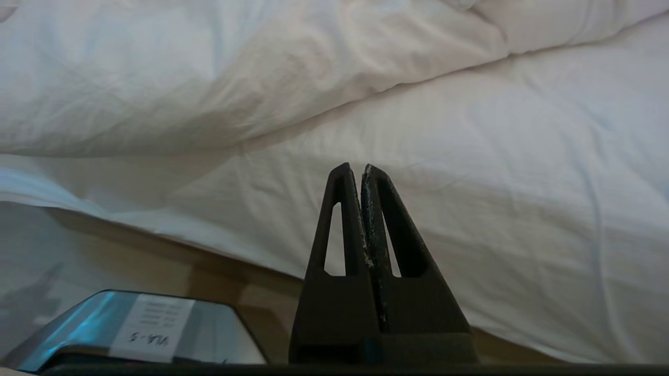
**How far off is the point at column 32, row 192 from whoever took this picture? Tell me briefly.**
Depth: 61.7 cm.

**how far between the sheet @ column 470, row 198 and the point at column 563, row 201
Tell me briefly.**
roughly 8.3 cm

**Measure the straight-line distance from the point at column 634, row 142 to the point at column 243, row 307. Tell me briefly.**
About 76.0 cm.

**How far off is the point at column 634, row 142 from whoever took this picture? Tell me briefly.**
Roughly 33.7 cm from the viewpoint.

